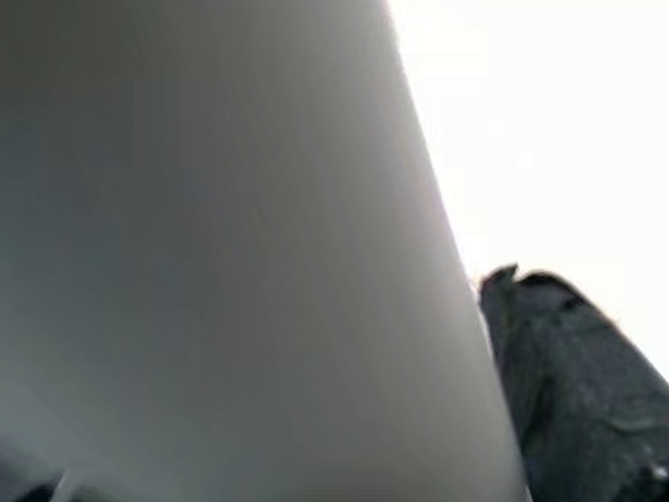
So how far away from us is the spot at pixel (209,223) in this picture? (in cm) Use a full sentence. The spot at pixel (209,223) lies at roughly 6.5 cm from the camera.
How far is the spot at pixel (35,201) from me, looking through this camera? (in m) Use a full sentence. Looking through the camera, the spot at pixel (35,201) is about 0.068 m away.
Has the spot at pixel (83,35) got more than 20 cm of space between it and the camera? No.
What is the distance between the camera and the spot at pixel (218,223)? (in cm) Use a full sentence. The range from the camera to the spot at pixel (218,223) is 6.5 cm.
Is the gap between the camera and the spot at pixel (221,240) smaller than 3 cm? No.
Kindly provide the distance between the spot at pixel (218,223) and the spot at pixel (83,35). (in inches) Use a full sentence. The 3D distance between the spot at pixel (218,223) and the spot at pixel (83,35) comes to 1.0 in.
